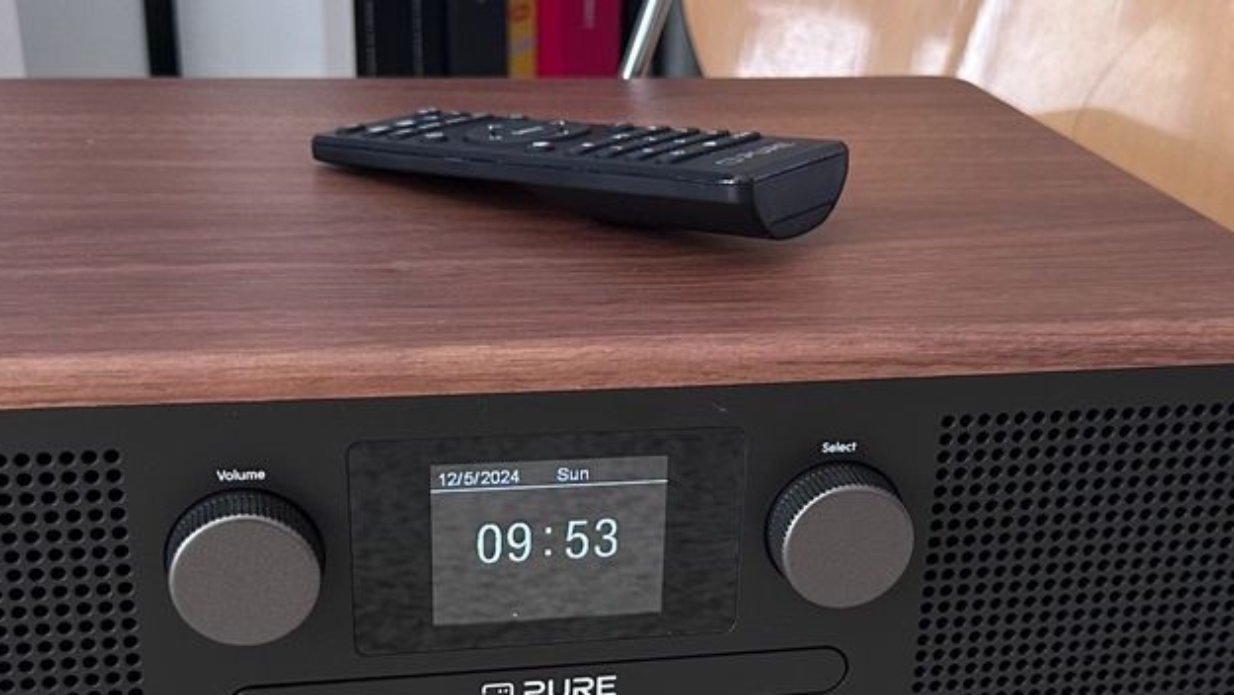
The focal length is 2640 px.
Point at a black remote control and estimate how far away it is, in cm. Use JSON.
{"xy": [615, 166], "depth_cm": 62.3}
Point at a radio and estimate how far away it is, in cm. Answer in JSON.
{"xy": [419, 508], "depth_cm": 57.4}
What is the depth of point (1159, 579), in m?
0.62
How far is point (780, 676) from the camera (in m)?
0.61
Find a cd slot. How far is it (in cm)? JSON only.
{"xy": [534, 692], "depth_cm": 60.2}
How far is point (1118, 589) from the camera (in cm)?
61.6
